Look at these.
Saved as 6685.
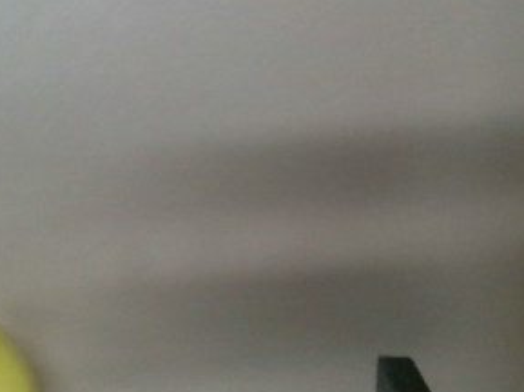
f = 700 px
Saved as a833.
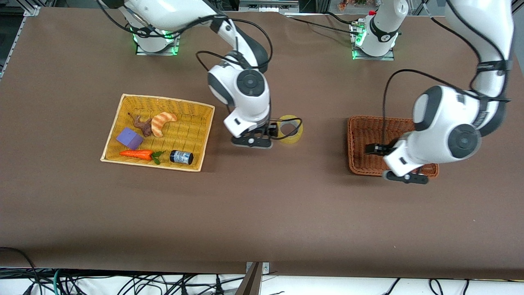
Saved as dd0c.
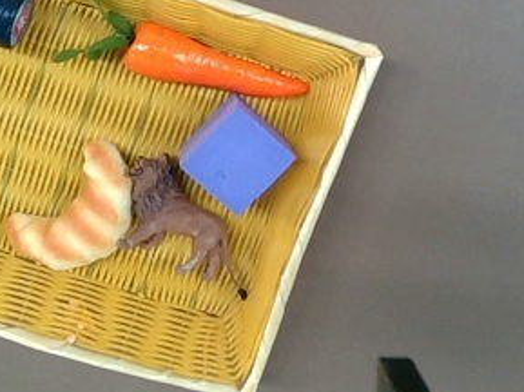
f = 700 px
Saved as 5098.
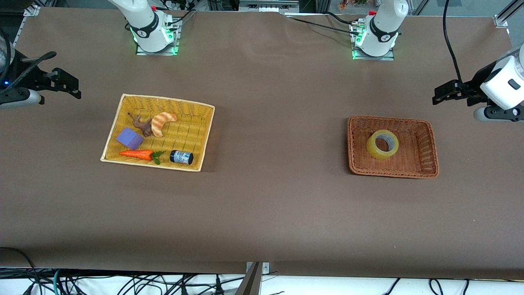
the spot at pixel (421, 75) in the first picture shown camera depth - 0.297 meters.
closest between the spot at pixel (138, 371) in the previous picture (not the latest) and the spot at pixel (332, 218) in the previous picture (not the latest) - The spot at pixel (138, 371) in the previous picture (not the latest).
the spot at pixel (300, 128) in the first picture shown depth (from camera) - 0.301 meters.
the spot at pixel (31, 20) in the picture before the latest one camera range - 0.533 meters.
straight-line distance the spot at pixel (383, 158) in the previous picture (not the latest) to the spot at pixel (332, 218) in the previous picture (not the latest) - 0.065 meters.
